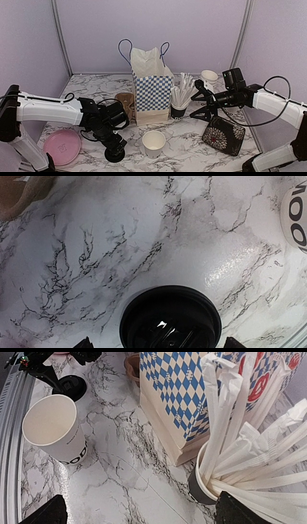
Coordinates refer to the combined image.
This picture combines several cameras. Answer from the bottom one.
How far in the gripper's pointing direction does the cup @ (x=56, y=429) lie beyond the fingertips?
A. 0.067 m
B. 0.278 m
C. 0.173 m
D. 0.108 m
C. 0.173 m

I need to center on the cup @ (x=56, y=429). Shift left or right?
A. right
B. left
B. left

